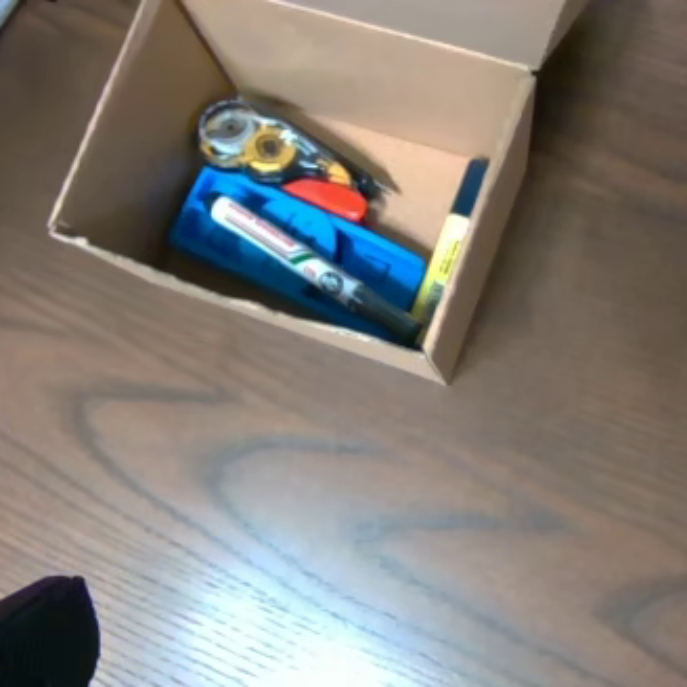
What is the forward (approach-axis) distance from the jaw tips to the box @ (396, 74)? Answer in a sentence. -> The gripper's remaining advance to be level with the box @ (396, 74) is 11.8 inches.
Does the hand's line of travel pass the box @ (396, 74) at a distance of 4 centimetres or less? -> No.
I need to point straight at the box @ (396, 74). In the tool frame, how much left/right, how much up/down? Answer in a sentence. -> To line the gripper up with the box @ (396, 74) in its own frame, it should move 0.3 inches left and 2.6 inches up.
